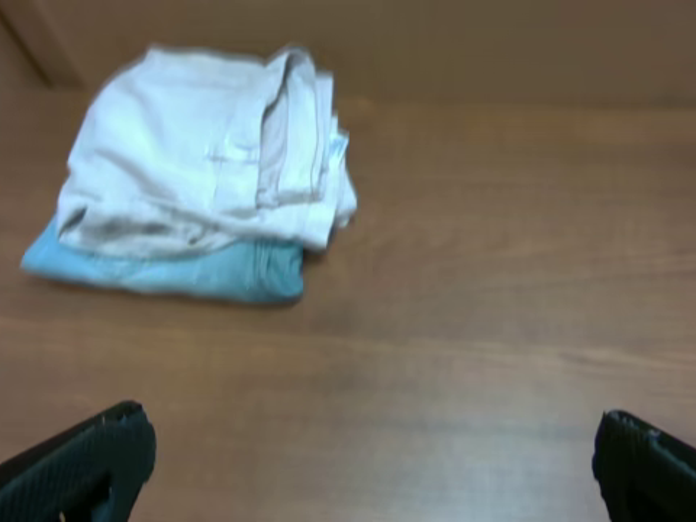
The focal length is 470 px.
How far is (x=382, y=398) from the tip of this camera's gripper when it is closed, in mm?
297

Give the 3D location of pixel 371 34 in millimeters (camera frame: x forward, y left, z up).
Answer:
(571, -30, 276)

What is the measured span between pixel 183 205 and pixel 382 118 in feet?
0.989

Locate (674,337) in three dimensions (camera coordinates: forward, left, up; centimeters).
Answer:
(39.8, -29.0, -6.8)

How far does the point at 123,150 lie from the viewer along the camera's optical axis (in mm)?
467

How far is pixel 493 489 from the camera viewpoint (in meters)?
0.333

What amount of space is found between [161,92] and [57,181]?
0.567 ft

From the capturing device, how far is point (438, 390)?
382 mm

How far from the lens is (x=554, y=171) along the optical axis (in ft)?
1.765

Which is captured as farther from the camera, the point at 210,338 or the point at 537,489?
the point at 210,338

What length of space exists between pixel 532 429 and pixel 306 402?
0.590ft

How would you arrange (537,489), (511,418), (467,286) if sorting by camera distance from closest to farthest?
1. (537,489)
2. (511,418)
3. (467,286)

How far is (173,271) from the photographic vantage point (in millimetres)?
428

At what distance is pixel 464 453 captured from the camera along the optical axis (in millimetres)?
350

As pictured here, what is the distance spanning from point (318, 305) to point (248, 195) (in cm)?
12.2

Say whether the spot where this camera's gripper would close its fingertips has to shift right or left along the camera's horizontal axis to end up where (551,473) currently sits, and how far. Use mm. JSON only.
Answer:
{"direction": "right", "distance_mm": 146}

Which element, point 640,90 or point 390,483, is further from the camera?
point 640,90

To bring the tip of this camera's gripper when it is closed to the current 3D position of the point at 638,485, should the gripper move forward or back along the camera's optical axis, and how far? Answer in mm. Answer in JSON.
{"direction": "back", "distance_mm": 17}

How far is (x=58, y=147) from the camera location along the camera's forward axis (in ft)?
1.988

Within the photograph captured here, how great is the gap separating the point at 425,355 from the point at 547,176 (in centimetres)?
27.7

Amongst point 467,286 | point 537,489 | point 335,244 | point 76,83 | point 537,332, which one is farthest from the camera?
point 76,83

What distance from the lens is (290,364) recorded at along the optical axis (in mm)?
404

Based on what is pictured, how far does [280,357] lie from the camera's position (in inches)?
16.10

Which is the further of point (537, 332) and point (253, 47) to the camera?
point (253, 47)

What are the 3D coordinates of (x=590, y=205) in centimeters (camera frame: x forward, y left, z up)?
(50.2, -26.8, 6.1)

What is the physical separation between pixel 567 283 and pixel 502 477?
0.647 ft

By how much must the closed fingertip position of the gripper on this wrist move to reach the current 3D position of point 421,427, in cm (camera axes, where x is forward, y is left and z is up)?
(27.0, -5.3, -9.6)
